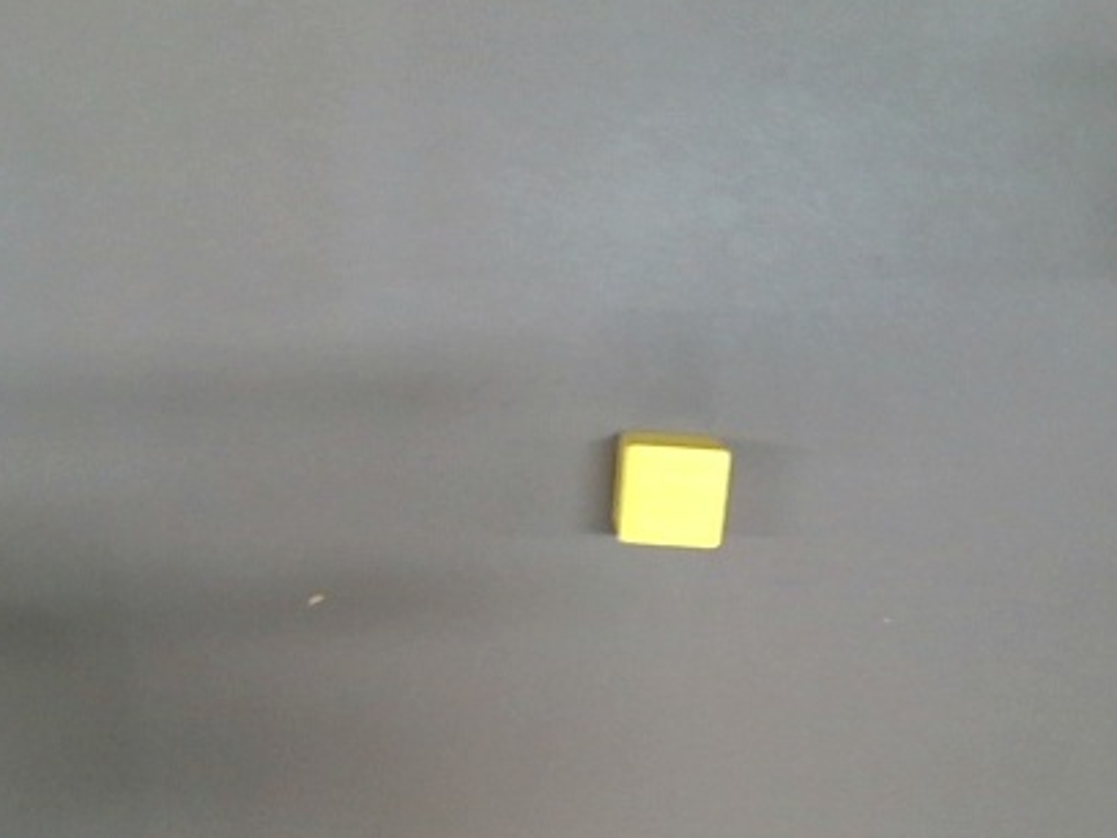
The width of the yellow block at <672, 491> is 5.5 cm.
